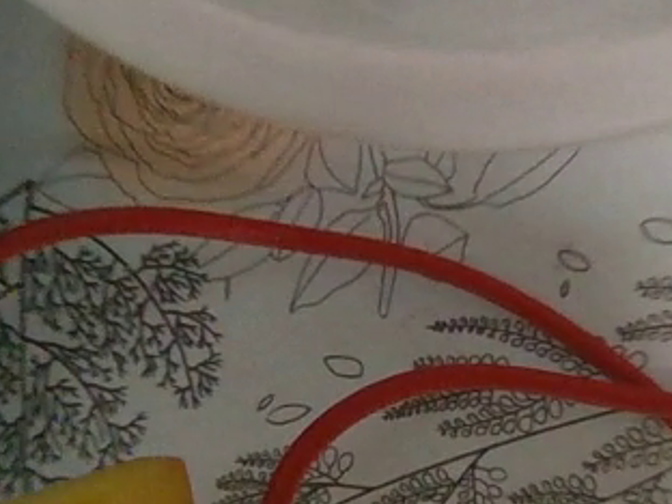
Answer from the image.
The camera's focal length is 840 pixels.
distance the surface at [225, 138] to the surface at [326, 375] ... 0.036 meters
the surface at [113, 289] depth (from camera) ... 0.123 meters
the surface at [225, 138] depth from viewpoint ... 0.119 meters
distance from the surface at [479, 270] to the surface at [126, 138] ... 0.053 meters
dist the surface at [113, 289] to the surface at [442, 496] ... 0.054 meters
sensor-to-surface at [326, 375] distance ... 0.118 meters
